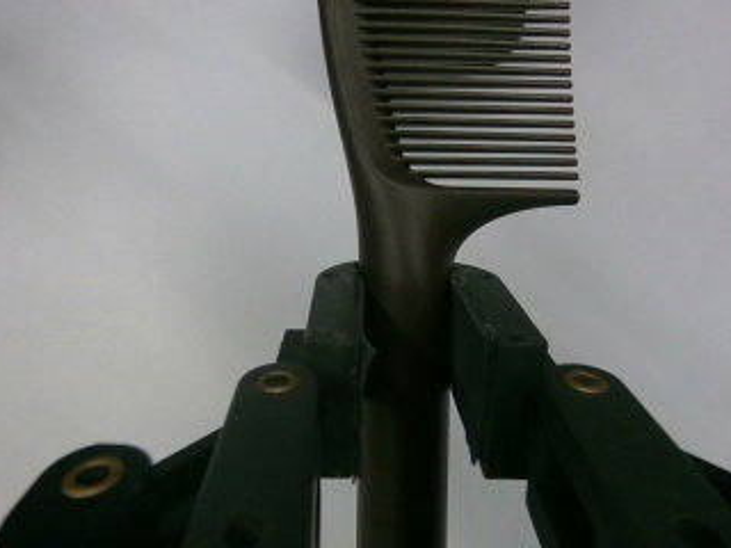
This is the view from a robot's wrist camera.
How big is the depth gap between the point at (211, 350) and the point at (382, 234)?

approx. 0.131 m

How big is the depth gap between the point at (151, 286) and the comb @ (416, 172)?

approx. 0.142 m

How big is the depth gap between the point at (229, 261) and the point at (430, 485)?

approx. 0.143 m

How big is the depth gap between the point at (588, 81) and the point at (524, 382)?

approx. 0.188 m

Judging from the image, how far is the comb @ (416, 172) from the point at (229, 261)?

approx. 0.162 m

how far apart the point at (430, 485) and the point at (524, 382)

approx. 0.029 m

